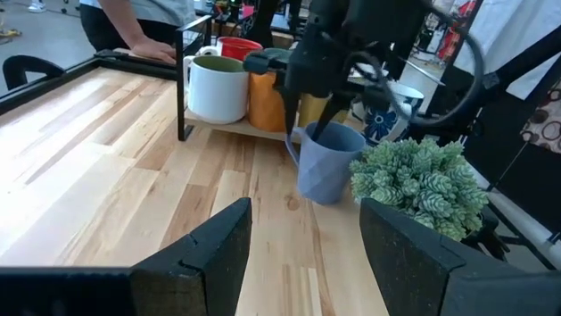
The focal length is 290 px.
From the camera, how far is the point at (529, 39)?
2095 mm

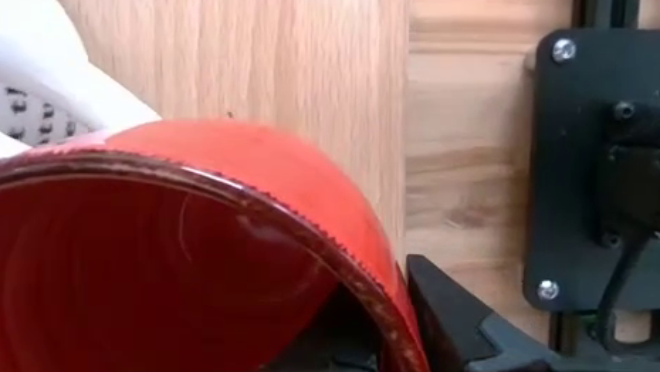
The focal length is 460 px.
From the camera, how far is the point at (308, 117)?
175 mm

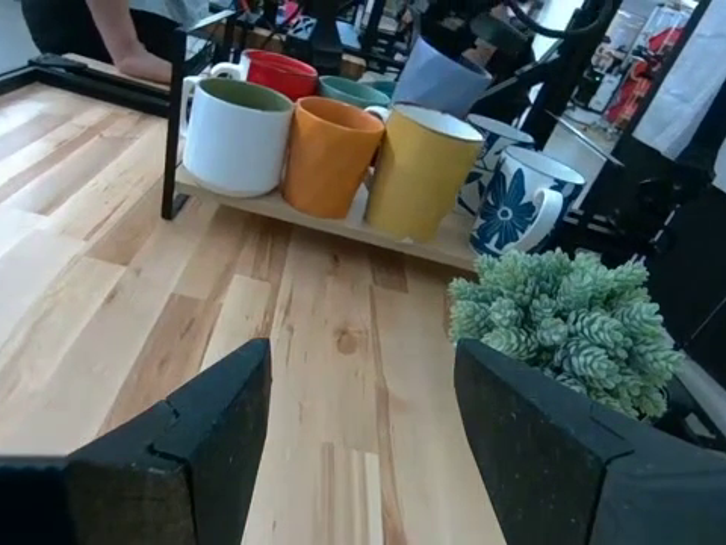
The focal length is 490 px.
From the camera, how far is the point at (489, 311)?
357 mm

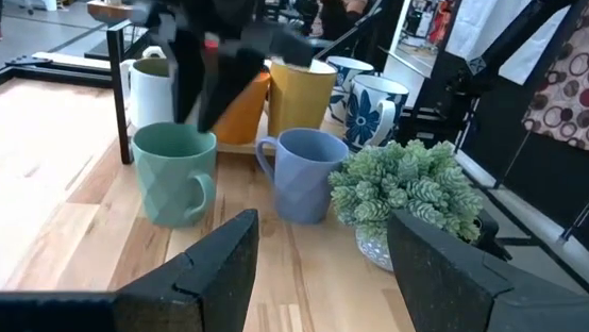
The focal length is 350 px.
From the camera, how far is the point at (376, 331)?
324 mm

